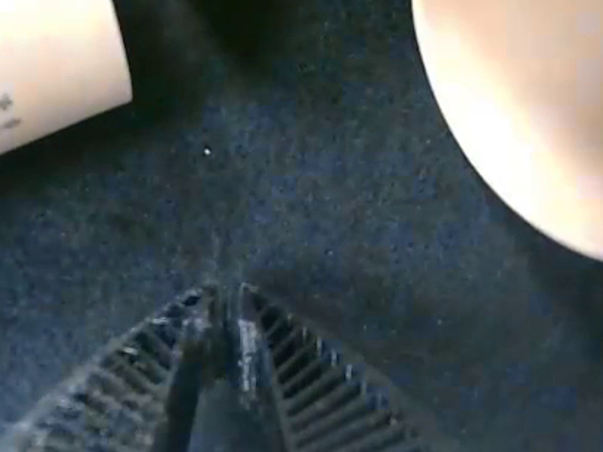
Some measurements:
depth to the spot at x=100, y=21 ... 0.093 m
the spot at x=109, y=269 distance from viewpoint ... 0.127 m
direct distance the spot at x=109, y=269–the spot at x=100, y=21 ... 0.051 m
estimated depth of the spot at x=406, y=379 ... 0.133 m
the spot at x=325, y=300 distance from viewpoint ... 0.133 m
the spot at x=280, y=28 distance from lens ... 0.140 m
